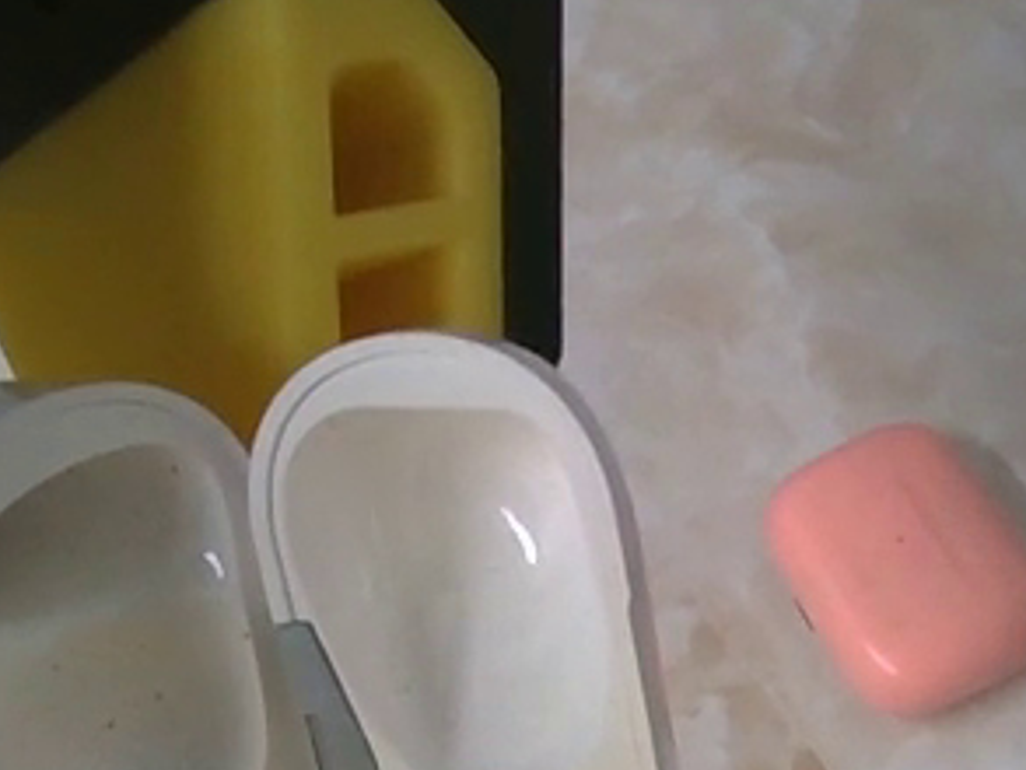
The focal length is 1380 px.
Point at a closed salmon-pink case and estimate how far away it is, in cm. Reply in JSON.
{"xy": [912, 565], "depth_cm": 26.7}
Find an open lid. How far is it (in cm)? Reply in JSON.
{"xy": [453, 589], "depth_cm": 8.4}
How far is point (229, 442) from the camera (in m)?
0.083
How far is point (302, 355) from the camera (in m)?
0.094
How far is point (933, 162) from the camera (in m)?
0.350
